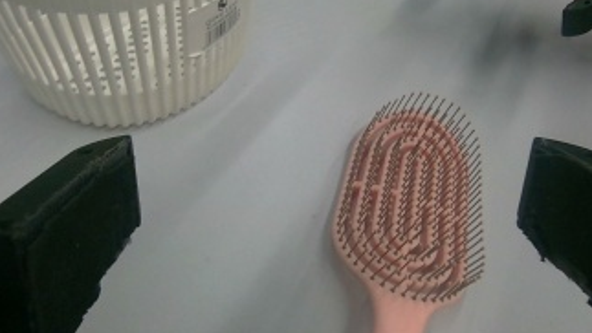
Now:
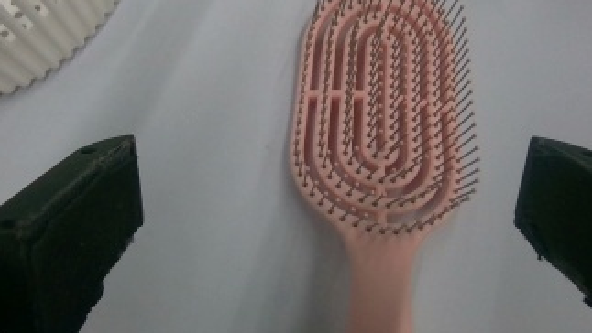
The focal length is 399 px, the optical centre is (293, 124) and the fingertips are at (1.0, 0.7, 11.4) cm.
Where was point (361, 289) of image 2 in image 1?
out of view
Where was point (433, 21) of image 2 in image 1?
[455, 152]
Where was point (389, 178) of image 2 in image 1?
[411, 257]
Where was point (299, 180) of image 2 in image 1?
[339, 244]
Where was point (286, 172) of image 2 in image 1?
[327, 238]
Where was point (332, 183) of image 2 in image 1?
[366, 251]
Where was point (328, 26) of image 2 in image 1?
[376, 138]
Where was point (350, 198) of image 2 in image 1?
[379, 265]
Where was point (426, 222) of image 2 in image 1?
[437, 297]
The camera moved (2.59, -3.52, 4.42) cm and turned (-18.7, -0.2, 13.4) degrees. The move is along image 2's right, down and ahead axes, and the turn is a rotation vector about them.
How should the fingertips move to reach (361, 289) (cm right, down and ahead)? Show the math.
Match in image 1: out of view, so can't triangulate
Depth by eye ≈ 13.2 cm
Right of the camera = (x − centre x) × depth ÷ focal length = (361 − 293) × 13.2 ÷ 399 = 2.2 cm
Down from the camera = (y − centre y) × depth ÷ focal length = (289 − 124) × 13.2 ÷ 399 = 5.5 cm
Offset = (right, down, depth) − fingertips = (2.2, 5.5, 13.2) − (1.0, 0.7, 11.4) = (1.2, 4.8, 1.8) cm
Between the fingers? no
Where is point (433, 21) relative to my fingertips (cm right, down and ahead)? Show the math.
Match in image 1: (455, 152)
Lens distortion: small
Corrected for the turn = (455, 152) rotated by (18.7, 0.2, -13.4) degrees = (451, -21)
Disparity in y = -21 − 21 = -42 px
Pixels from centre = -21 − 124 = -145 px
Depth = (focal length × move down − pixels from centre × move ahead) ÷ disparity = (399 × (-3.52) − (-145) × 4.42) ÷ (-42) = (-1404.48 − (-640.9)) ÷ (-42) = -763.58 ÷ (-42) = 18.2 cm
Right of the camera = (x − centre x) × depth ÷ focal length = (433 − 293) × 18.2 ÷ 399 = 6.4 cm
Down from the camera = (y − centre y) × depth ÷ focal length = (21 − 124) × 18.2 ÷ 399 = -4.7 cm
Offset = (right, down, depth) − fingertips = (6.4, -4.7, 18.2) − (1.0, 0.7, 11.4) = (5.4, -5.4, 6.8) cm
Between the fingers? no
